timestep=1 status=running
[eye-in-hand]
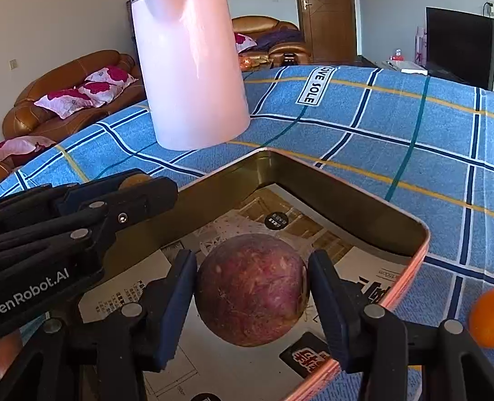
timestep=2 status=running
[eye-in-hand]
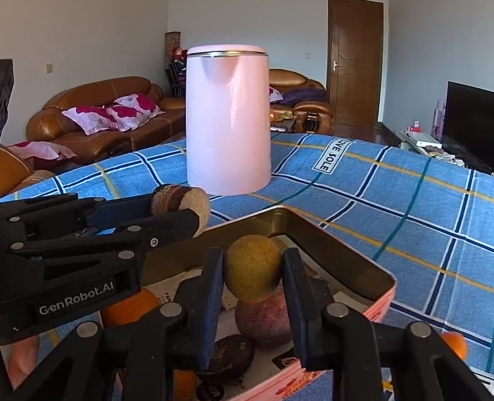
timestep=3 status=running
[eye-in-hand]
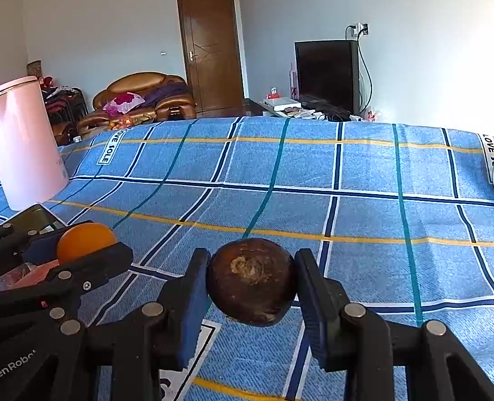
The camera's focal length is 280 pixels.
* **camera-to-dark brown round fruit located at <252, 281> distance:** 10.7 centimeters.
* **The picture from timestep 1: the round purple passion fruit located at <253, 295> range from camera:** 9.6 centimeters.
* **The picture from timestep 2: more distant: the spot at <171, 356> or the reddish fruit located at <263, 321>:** The reddish fruit located at <263, 321>.
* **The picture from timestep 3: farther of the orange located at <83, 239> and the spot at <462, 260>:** The spot at <462, 260>.
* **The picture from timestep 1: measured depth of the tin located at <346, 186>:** 17.4 centimeters.
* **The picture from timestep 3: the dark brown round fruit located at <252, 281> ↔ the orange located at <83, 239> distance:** 10.0 centimeters.
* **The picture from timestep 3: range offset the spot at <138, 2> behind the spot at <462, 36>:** 242.9 centimeters.
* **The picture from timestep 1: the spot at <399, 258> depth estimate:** 16.2 centimeters.
